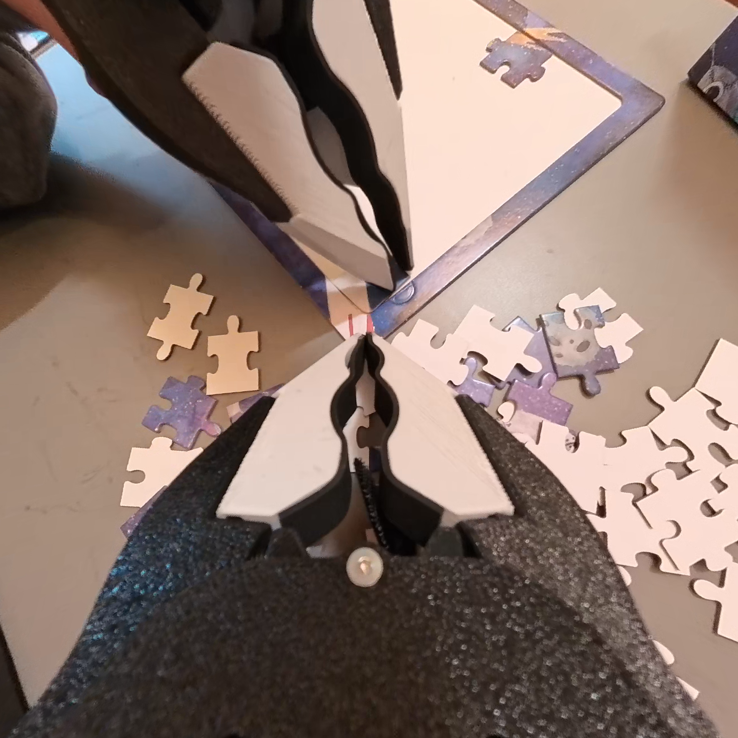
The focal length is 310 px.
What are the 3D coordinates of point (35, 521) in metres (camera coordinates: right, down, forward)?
(-0.165, 0.075, 0.153)

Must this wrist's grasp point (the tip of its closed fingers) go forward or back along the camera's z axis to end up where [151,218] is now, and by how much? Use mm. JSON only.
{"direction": "forward", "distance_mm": 32}

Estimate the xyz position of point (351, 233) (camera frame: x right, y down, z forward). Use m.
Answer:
(-0.007, -0.052, 0.118)

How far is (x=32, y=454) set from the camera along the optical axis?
0.161 metres

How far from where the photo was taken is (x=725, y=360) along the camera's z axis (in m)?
0.137

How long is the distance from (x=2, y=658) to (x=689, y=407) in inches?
12.65

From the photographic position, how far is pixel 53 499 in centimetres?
15.4

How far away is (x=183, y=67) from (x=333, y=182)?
0.152 ft

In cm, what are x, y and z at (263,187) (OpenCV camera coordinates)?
(-3.2, -5.5, 9.4)

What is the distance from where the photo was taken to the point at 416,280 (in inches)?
6.32

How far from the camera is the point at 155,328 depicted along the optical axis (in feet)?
0.551

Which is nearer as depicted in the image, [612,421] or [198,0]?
[198,0]

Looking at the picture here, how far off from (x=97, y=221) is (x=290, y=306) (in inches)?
5.41

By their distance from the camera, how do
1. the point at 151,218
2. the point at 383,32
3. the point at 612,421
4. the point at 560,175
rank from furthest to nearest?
1. the point at 151,218
2. the point at 560,175
3. the point at 612,421
4. the point at 383,32

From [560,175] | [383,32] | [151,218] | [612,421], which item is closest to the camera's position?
[383,32]

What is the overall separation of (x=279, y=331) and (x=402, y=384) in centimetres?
8.8

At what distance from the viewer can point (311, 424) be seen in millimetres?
85

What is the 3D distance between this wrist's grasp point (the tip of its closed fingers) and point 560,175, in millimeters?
135

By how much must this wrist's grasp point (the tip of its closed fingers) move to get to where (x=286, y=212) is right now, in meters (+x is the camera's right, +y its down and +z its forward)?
(-0.026, -0.036, -0.051)

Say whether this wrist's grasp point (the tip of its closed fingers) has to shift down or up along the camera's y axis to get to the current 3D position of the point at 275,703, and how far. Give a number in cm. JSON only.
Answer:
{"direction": "down", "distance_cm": 5.7}

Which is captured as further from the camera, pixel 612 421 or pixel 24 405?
pixel 24 405

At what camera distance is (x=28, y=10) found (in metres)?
0.086

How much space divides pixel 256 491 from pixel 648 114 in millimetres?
259

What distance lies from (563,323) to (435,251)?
7.1cm

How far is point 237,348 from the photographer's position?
161 mm

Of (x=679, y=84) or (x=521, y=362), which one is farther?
(x=679, y=84)

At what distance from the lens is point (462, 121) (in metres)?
0.178
